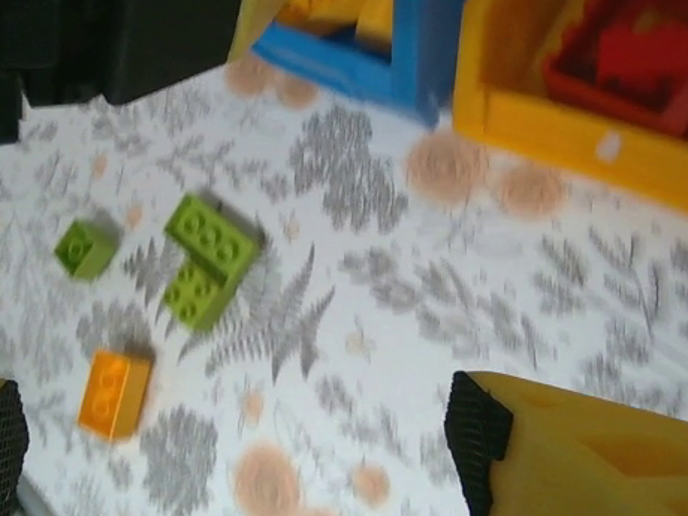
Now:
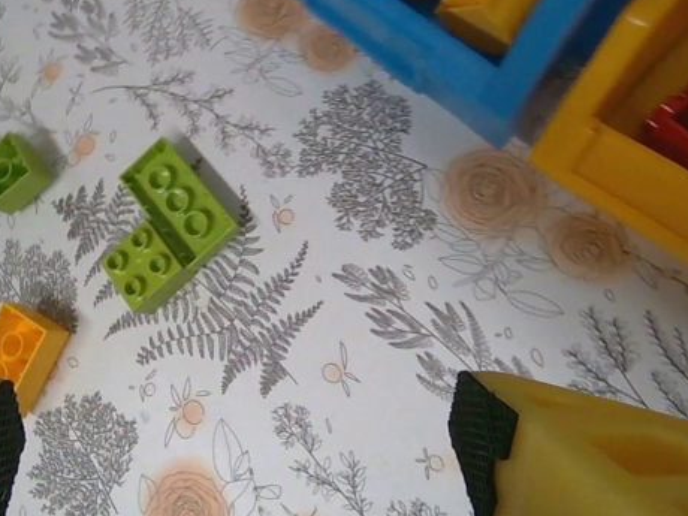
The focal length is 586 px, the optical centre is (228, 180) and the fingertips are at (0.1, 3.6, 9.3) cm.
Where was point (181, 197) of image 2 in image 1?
[210, 234]
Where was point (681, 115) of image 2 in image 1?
[558, 65]
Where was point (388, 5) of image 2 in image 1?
[311, 47]
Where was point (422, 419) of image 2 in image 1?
[430, 365]
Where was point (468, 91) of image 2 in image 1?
[383, 90]
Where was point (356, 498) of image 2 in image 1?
[394, 440]
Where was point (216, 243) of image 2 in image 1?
[242, 262]
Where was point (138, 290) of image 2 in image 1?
[190, 314]
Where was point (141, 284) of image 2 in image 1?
[192, 309]
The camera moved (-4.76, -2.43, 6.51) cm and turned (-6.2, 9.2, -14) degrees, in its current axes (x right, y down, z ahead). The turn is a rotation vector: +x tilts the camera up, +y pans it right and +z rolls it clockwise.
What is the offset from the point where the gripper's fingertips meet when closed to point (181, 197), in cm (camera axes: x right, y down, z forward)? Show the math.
Same point in image 1: (210, 234)
Lens distortion: small
Without the rotation = (210, 234) rotated by (6.2, -9.2, 14) degrees = (111, 154)
Shift in x = 111 - 181 = -70 px
Pixels from centre = 111 - 228 = -117 px
Depth = (focal length * move right - pixels from centre * move ahead) / shift = (586 * (-4.76) - (-117) * 6.51) / (-70) = (-2789.36 - (-761.67)) / (-70) = -2027.69 / (-70) = 29.0 cm
Right of the camera = (x - centre x) * depth / focal length = (181 - 228) * 29.0 / 586 = -2.3 cm
Down from the camera = (y - centre y) * depth / focal length = (197 - 180) * 29.0 / 586 = 0.8 cm
Offset = (right, down, depth) - fingertips = (-2.3, 0.8, 29.0) - (0.1, 3.6, 9.3) = (-2.4, -2.8, 19.7) cm
If I closed now, would that point be between the fingertips? no
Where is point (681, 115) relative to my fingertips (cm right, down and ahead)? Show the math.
Same point in image 1: (558, 65)
Lens distortion: small
Without the rotation = (558, 65) rotated by (6.2, -9.2, 14) degrees = (473, 78)
Shift in x = 473 - 681 = -208 px
Pixels from centre = 473 - 228 = 245 px
Depth = (focal length * move right - pixels from centre * move ahead) / shift = (586 * (-4.76) - 245 * 6.51) / (-208) = (-2789.36 - 1594.95) / (-208) = -4384.31 / (-208) = 21.1 cm
Right of the camera ~ 16.5 cm
Down from the camera ~ -2.4 cm
Offset = (right, down, depth) - fingertips = (16.5, -2.4, 21.1) - (0.1, 3.6, 9.3) = (16.4, -6.0, 11.8) cm
If I closed now, would that point be between the fingertips? no
